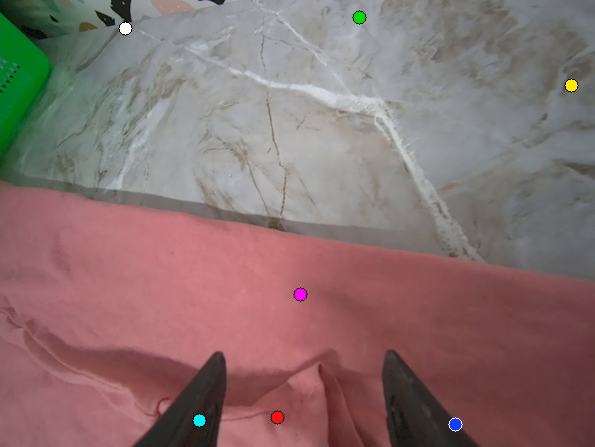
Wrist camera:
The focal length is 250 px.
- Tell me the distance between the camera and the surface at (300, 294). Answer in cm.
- Approx. 14.3 cm.
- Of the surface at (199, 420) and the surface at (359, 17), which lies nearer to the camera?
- The surface at (199, 420).
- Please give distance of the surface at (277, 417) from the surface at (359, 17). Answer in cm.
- Approx. 25.3 cm.
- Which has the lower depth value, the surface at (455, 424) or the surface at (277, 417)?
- The surface at (455, 424).
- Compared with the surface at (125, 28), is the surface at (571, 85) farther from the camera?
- No.
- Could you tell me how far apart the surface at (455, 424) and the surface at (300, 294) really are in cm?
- Approx. 9.1 cm.
